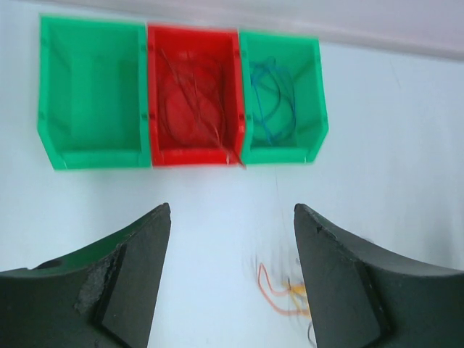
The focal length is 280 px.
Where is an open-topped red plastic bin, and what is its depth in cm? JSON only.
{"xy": [196, 87], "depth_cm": 43.9}
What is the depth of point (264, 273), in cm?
43.2
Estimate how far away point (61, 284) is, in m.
0.056
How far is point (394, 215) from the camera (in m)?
0.501
